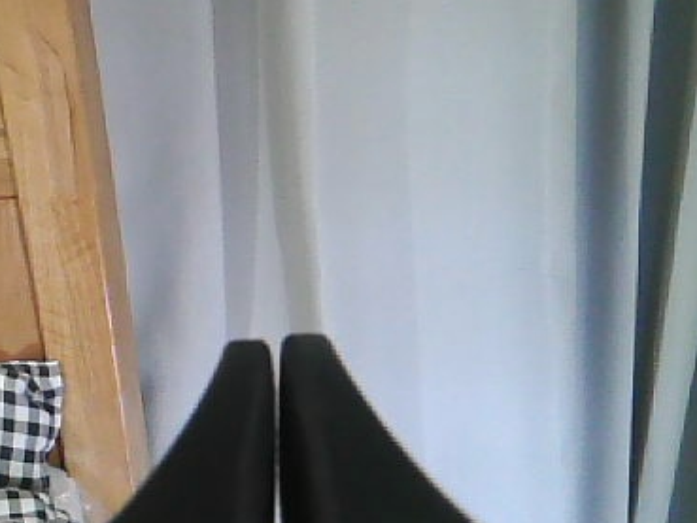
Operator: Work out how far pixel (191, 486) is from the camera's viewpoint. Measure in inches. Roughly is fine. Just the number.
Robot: 3
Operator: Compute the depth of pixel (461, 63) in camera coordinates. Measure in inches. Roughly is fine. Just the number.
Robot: 31
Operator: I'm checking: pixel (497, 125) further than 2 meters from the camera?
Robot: nope
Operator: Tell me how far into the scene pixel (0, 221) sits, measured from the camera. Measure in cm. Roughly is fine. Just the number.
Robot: 71
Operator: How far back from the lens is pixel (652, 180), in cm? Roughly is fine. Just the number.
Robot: 93
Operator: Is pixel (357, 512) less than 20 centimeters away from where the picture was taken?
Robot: yep
